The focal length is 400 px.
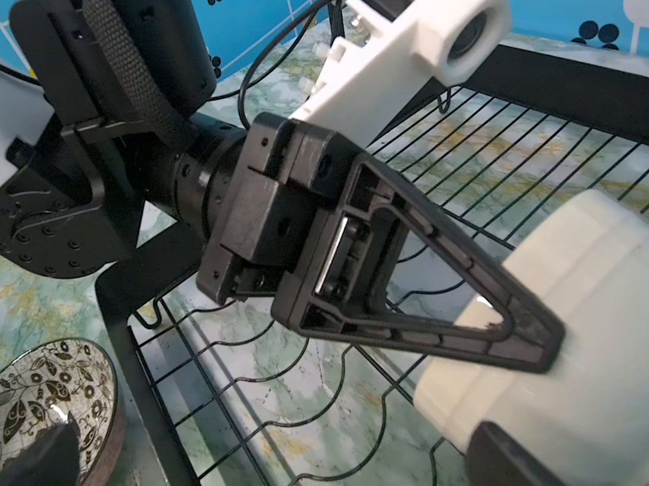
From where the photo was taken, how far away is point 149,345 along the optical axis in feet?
1.034

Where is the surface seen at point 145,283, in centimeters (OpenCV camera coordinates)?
(-14.8, 3.1, 31.6)

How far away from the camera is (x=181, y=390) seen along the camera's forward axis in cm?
29.1

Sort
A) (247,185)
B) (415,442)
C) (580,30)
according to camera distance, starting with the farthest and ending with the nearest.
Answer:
1. (580,30)
2. (415,442)
3. (247,185)

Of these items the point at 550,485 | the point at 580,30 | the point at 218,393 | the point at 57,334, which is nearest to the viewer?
the point at 550,485

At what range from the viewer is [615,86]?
350 millimetres

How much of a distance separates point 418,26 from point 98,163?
0.151 meters

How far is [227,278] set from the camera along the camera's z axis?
0.141 metres

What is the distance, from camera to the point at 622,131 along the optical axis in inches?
14.52

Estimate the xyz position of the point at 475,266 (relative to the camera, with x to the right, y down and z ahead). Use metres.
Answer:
(0.048, 0.007, 0.142)

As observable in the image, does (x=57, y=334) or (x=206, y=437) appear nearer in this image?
(x=206, y=437)

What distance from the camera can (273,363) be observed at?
29.7 cm

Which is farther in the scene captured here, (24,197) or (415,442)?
(415,442)

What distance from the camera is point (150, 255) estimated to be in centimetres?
30.8

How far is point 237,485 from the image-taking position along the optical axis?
25.0cm

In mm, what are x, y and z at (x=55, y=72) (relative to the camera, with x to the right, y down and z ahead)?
(-113, -67, 149)

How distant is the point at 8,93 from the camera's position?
0.163m

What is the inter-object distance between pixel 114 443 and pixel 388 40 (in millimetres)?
253

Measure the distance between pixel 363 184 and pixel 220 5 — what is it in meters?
0.616

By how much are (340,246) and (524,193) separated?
0.265 metres

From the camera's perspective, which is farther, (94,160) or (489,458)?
(94,160)

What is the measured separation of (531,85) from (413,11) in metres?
0.302

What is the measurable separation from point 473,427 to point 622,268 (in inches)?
2.65
